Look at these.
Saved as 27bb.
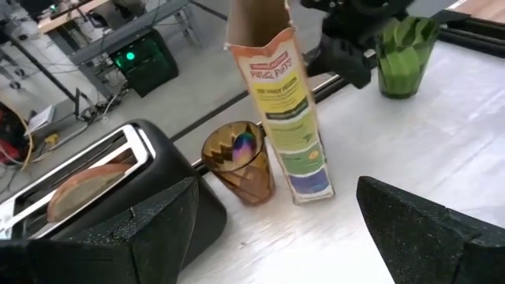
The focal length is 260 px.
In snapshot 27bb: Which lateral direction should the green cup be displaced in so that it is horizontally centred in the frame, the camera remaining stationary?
left

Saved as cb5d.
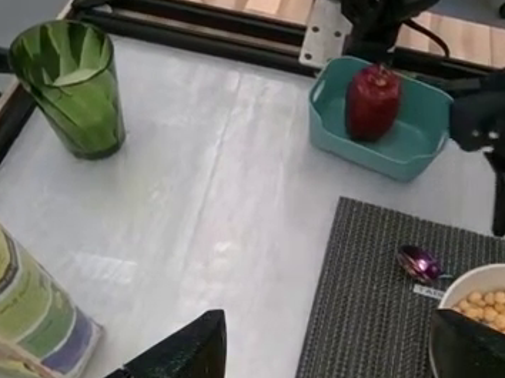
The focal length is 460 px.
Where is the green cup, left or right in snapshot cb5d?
left

